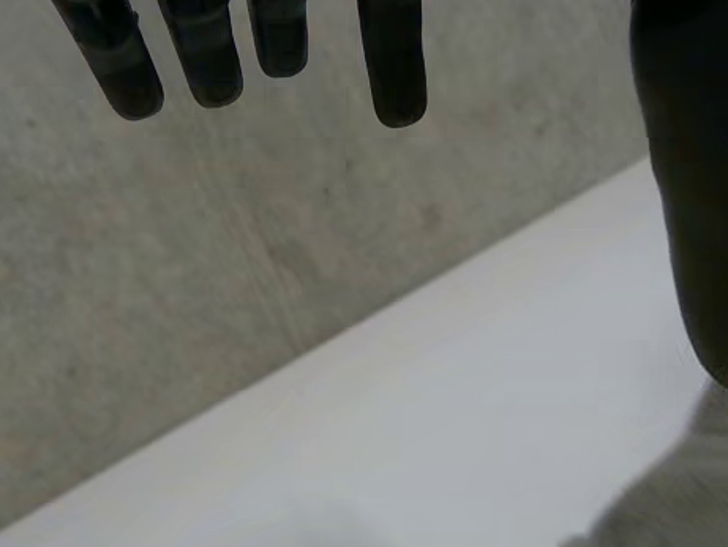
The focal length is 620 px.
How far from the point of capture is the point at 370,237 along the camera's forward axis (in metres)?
0.72

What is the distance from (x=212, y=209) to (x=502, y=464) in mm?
401

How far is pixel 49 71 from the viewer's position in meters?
0.57

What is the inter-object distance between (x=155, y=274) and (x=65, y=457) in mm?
191

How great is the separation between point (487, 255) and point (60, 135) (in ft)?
1.57

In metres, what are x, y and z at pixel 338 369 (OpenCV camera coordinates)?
(-0.024, 0.094, 0.615)

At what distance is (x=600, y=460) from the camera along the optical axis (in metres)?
0.34

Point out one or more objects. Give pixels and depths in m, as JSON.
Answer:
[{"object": "concrete wall", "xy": [51, 280], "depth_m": 0.583}, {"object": "table", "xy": [367, 486], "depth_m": 0.409}]

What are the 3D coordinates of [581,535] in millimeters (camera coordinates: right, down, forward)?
(106, 127, 295)

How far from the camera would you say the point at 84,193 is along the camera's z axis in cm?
58.9

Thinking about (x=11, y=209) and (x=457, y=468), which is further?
(x=11, y=209)

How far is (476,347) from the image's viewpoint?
53.6 cm

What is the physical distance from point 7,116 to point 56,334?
0.20 m

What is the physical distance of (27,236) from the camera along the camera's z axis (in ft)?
1.88

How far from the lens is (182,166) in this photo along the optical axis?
62.4 cm

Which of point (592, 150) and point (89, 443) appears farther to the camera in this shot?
point (592, 150)

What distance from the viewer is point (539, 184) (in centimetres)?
81.9
